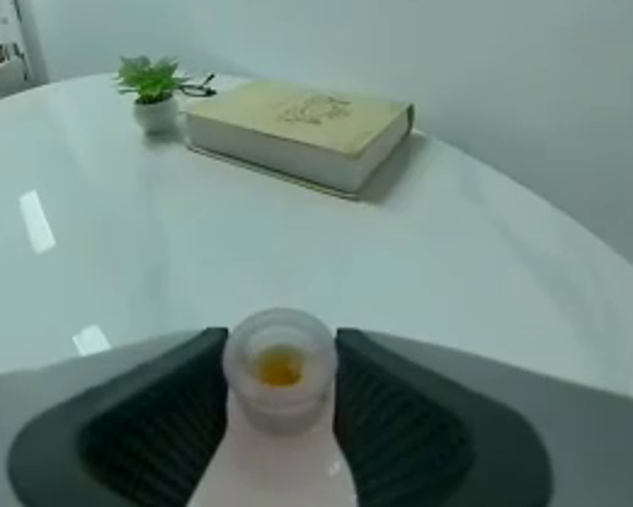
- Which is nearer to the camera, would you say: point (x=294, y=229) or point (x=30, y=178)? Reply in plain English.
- The nearer one is point (x=294, y=229).
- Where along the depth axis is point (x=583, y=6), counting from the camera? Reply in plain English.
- Close to 24.8 cm.
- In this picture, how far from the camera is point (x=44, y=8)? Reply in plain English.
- I'd estimate 158.0 cm.
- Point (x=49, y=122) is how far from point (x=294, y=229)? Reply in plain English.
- Approximately 47.3 cm.
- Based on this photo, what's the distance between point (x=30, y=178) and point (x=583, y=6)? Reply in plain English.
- The distance is about 60.7 cm.
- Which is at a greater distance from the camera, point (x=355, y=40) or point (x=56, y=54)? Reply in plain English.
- Point (x=56, y=54), by depth.
